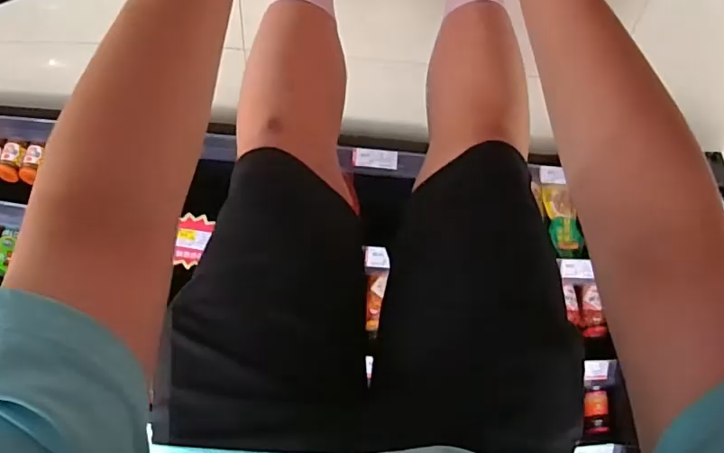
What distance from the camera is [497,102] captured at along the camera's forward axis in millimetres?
598

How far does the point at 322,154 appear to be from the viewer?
590 mm

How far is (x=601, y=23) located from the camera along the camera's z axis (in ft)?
1.06

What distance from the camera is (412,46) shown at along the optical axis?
3.256ft

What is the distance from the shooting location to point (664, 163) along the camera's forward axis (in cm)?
28.7

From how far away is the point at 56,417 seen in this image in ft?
0.60

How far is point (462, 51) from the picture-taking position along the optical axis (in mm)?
645

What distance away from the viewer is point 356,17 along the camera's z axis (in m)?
0.99

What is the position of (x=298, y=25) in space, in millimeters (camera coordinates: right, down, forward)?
(-76, -243, 638)

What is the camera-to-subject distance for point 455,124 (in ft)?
1.93

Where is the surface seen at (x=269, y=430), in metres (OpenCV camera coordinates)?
(-0.074, 0.172, 0.438)
